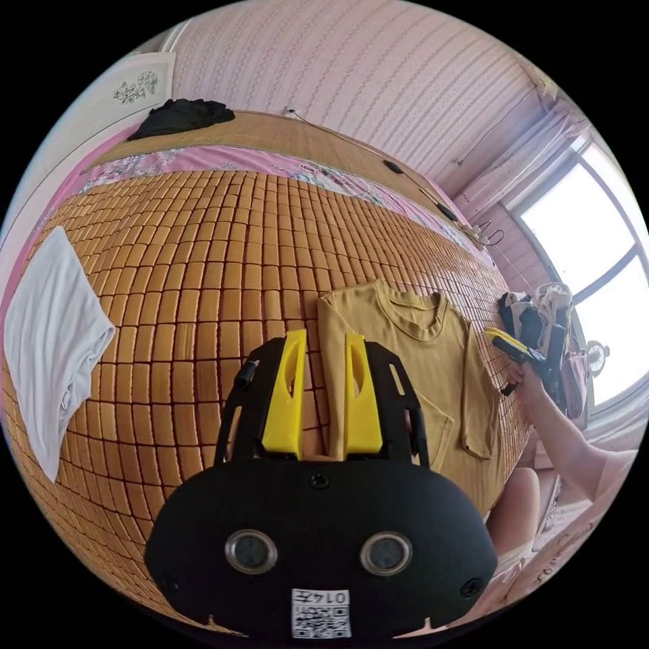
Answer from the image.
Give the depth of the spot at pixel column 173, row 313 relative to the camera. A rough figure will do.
17 cm
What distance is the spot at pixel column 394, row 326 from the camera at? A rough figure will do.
30 cm
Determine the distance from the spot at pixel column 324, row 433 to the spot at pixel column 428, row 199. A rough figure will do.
123 cm
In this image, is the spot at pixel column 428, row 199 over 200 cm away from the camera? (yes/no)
No
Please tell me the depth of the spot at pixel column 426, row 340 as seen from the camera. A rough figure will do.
33 cm
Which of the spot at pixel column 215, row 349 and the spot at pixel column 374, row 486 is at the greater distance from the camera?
The spot at pixel column 215, row 349
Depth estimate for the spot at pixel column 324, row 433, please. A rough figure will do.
19 cm
